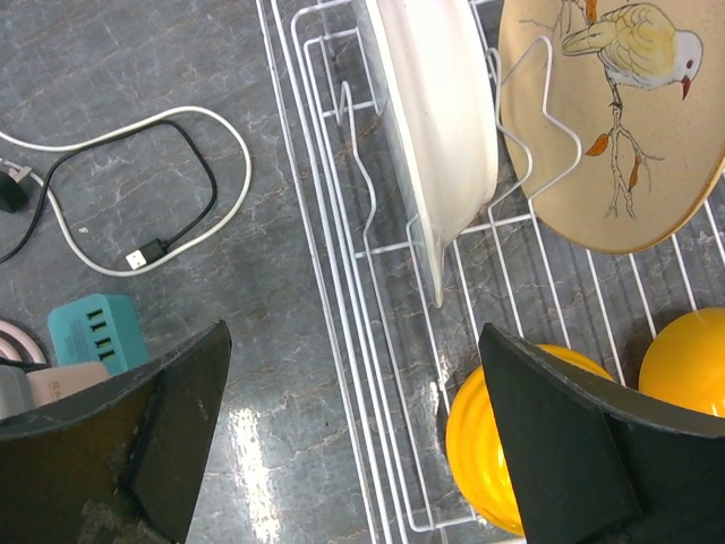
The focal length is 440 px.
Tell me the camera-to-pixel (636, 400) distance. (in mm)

83 mm

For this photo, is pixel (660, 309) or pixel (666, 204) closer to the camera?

pixel (666, 204)

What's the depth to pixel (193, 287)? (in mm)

349 mm

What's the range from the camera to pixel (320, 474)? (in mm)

326 mm

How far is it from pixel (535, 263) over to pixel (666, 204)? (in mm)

128 mm

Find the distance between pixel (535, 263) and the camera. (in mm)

332 mm

